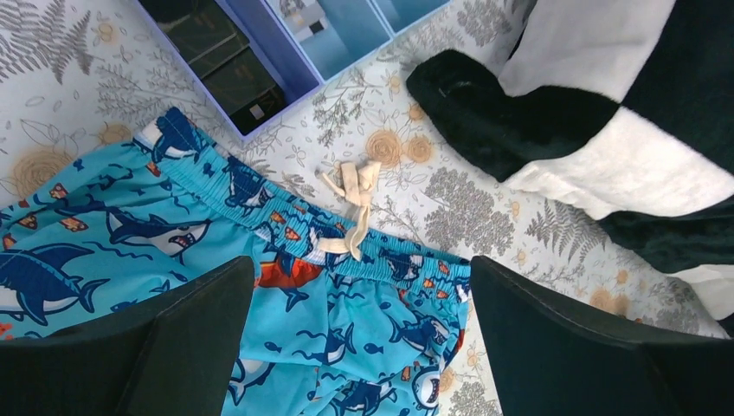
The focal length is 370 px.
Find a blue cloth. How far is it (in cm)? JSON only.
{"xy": [157, 208], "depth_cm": 28.0}
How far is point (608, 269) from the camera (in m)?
0.498
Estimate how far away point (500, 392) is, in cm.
11.8
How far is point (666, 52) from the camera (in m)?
0.288
